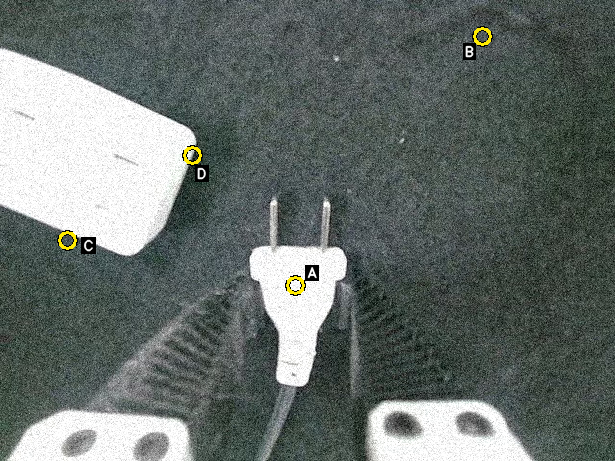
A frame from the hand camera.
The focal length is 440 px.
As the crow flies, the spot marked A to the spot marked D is forty-two millimetres.
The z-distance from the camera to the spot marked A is one hundred thirteen millimetres.
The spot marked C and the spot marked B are one hundred fifteen millimetres apart.
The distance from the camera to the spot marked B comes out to one hundred millimetres.
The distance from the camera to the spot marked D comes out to one hundred nine millimetres.
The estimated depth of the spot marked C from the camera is one hundred seventeen millimetres.
